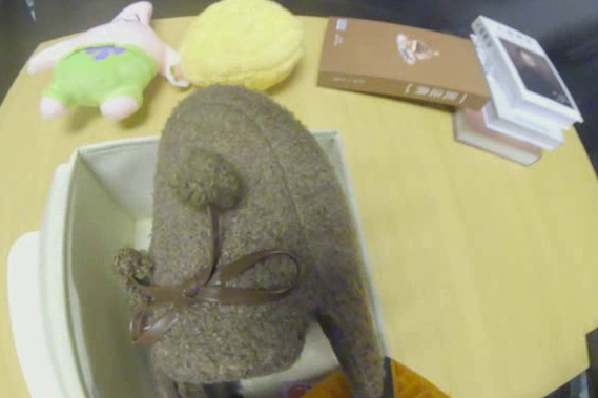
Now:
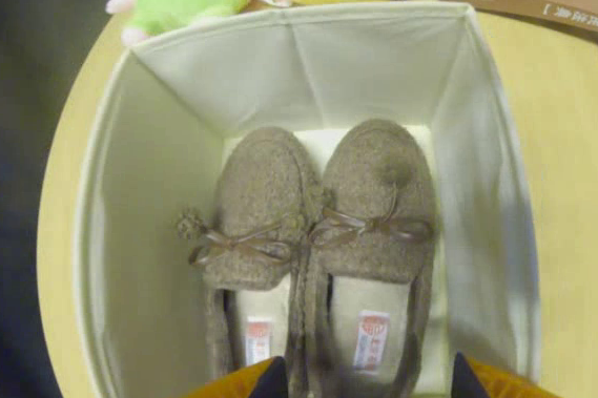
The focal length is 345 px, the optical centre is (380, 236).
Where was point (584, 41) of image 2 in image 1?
[440, 112]
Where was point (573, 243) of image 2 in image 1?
[426, 289]
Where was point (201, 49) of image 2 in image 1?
[135, 152]
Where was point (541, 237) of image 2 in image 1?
[399, 287]
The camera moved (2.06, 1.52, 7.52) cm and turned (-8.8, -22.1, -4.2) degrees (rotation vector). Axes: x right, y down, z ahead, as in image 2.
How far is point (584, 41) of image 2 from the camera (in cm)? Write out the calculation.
Match in image 1: (440, 112)
Lens distortion: too large to triangulate
Depth ≈ 33.6 cm
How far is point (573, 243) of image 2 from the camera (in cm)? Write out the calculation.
Match in image 1: (426, 289)
Lens distortion: too large to triangulate
Depth ≈ 29.6 cm
